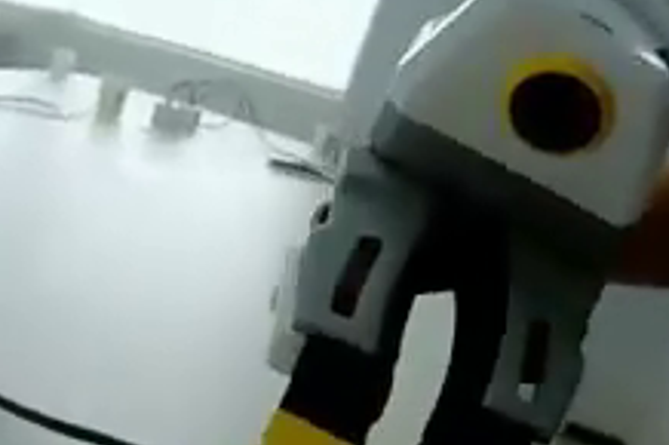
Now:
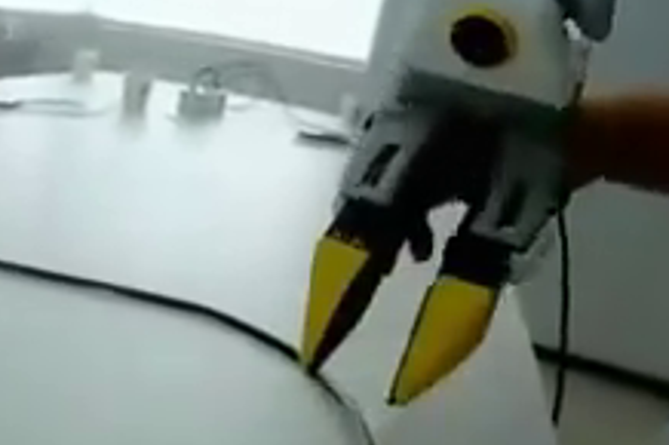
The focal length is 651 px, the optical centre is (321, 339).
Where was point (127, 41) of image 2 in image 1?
[107, 45]
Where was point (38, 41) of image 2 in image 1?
[18, 34]
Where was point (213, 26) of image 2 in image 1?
[195, 39]
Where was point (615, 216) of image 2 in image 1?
hidden
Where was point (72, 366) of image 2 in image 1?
[25, 392]
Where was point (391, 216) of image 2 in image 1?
moved
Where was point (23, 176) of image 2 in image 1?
out of view
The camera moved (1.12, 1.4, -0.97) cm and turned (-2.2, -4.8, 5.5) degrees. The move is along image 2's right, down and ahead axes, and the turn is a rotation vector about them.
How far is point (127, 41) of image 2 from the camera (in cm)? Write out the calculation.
Match in image 1: (107, 45)
Lens distortion: too large to triangulate
Depth: about 228.6 cm
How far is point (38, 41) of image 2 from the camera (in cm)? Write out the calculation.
Match in image 1: (18, 34)
Lens distortion: too large to triangulate
Depth: about 234.8 cm
